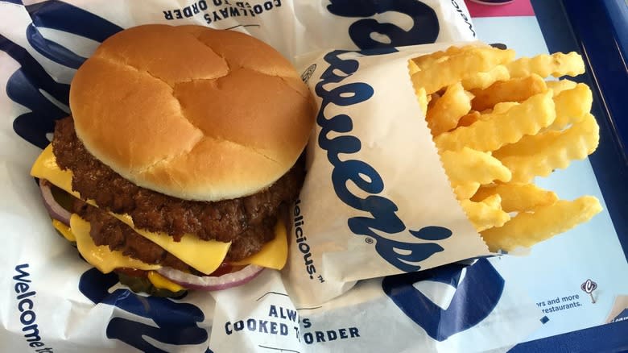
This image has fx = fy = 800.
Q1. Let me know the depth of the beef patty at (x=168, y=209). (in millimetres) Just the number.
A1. 373

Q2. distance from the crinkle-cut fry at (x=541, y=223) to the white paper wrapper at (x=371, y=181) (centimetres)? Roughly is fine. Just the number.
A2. 7

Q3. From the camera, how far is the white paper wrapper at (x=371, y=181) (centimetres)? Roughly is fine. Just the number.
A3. 35

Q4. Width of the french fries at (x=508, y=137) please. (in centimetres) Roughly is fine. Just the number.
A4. 9

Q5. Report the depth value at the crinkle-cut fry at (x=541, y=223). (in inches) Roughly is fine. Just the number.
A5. 13

